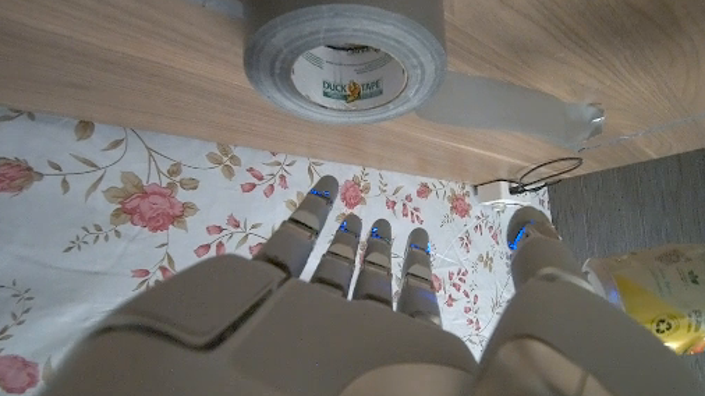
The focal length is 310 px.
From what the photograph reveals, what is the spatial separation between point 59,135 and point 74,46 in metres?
0.175

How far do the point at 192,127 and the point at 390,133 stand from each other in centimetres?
25.1

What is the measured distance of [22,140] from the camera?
38.8 cm

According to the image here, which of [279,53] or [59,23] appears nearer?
[279,53]

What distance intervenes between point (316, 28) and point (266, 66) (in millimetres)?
46

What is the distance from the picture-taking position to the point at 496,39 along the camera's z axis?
25.4cm

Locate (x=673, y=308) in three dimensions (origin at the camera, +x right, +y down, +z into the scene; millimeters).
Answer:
(210, 66, 172)

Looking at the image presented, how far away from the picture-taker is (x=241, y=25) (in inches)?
9.82

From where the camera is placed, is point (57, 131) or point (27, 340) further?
point (57, 131)

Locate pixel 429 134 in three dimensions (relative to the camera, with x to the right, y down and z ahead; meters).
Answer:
(0.115, -0.084, 0.449)

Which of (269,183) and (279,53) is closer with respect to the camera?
(279,53)

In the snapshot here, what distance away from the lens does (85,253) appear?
15.48 inches

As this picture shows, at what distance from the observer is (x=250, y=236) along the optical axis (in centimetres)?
48.0

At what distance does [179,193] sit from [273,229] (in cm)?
12.9

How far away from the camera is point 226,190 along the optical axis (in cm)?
47.5

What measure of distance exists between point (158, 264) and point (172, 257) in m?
0.016

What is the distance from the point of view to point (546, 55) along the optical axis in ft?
0.888

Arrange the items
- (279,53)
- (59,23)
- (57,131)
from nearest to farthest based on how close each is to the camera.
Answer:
1. (279,53)
2. (59,23)
3. (57,131)

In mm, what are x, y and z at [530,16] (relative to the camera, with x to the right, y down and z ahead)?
(134, -125, 229)

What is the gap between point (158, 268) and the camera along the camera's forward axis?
422mm

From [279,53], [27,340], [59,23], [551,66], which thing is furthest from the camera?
[27,340]

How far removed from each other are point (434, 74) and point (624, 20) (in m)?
0.166

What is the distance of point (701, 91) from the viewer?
12.72 inches
